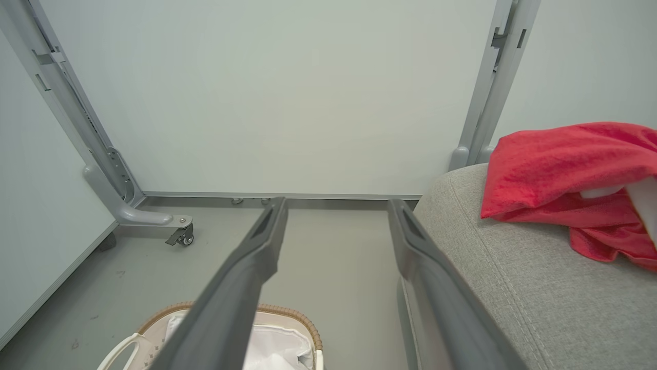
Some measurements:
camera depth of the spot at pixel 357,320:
0.53 meters
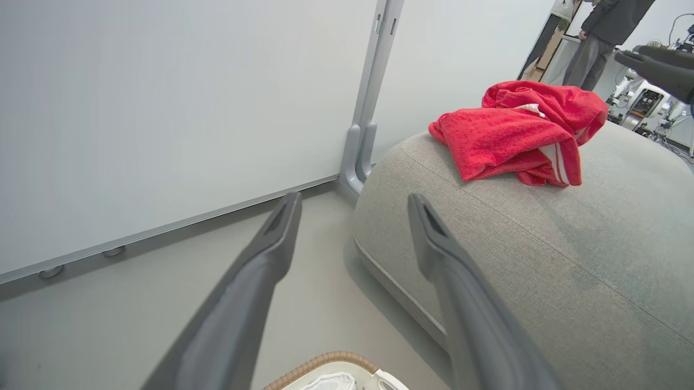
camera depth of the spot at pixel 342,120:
0.68 meters
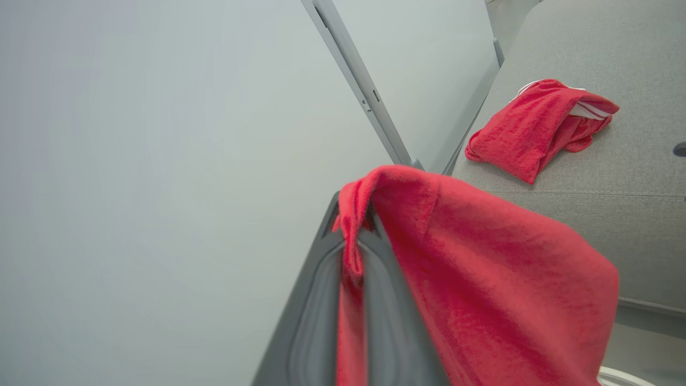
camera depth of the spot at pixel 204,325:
0.44 meters
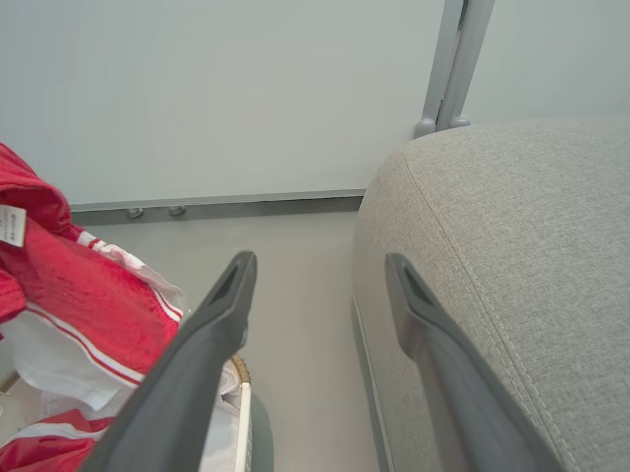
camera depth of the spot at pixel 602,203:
0.24 meters
